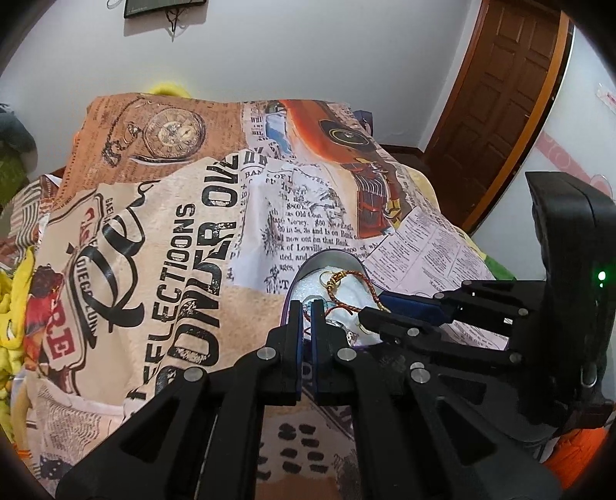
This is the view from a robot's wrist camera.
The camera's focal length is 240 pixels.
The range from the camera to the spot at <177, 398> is 5.2 cm.
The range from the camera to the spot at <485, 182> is 138.4 cm.
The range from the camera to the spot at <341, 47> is 100.9 cm.
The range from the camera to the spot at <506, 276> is 27.9 cm.
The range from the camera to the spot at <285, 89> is 113.5 cm.
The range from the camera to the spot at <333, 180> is 31.6 cm.
